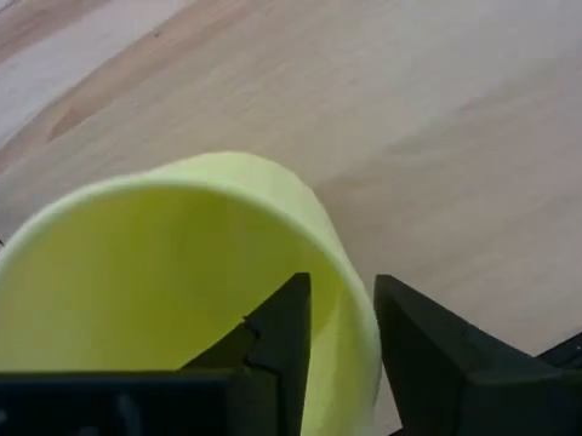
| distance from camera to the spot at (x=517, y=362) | 6 cm |
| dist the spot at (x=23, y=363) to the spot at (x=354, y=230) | 14 cm |
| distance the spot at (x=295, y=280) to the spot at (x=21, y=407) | 7 cm |
